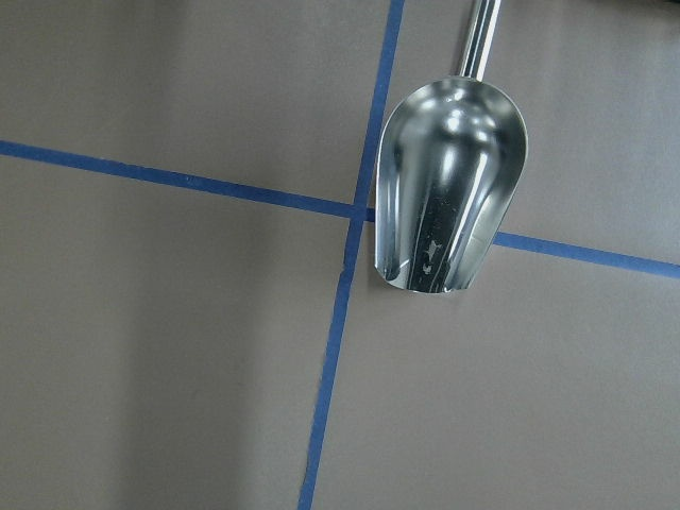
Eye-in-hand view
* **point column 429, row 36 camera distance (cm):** 36.0
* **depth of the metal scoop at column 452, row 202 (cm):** 33.0
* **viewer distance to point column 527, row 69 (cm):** 36.3
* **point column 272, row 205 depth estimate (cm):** 35.6
